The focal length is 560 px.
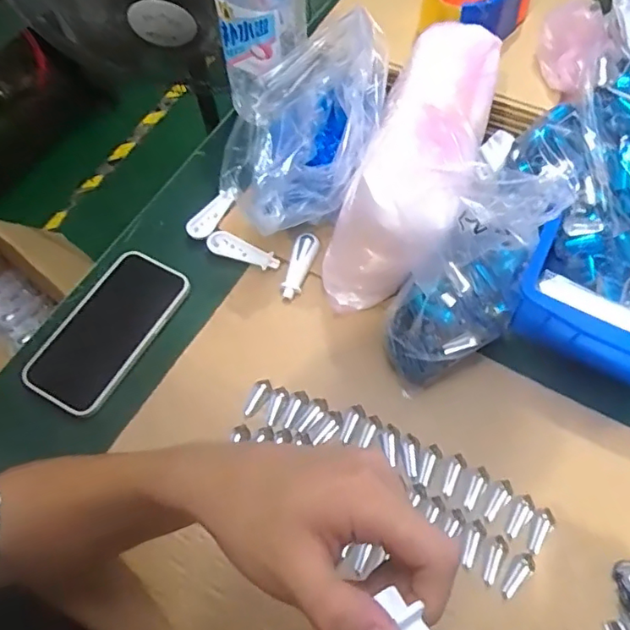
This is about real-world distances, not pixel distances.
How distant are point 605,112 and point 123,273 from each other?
49.2 centimetres

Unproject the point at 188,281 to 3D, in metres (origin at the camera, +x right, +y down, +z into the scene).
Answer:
(-0.128, -0.035, 0.570)

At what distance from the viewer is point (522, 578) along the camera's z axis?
0.447 m

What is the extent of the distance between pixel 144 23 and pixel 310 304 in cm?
56.1

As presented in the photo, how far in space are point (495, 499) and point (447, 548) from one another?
0.275 metres

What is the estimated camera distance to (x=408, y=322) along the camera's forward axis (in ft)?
1.636

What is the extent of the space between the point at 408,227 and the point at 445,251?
0.039 metres

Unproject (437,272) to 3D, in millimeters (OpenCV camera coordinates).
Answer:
(105, -36, 475)

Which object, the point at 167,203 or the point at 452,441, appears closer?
the point at 452,441

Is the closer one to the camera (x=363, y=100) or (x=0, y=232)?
(x=363, y=100)

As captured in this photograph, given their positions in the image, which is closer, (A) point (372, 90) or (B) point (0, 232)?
(A) point (372, 90)

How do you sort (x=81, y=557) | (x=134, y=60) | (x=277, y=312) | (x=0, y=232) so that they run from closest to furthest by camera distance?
1. (x=81, y=557)
2. (x=277, y=312)
3. (x=0, y=232)
4. (x=134, y=60)

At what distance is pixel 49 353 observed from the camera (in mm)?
539

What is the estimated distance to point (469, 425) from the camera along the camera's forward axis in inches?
20.25

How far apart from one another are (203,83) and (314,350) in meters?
0.759

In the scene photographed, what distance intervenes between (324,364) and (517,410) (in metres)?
0.185

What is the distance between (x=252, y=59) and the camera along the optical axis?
0.592 metres

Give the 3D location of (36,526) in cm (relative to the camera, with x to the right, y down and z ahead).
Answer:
(-18.0, 13.7, 37.6)

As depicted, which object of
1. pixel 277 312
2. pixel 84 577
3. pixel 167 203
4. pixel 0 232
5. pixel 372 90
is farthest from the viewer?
pixel 0 232

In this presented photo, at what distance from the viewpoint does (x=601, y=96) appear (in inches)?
20.05

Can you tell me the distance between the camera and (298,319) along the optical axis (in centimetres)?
55.8

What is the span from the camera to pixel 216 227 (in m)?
0.604

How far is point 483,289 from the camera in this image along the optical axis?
49.2cm
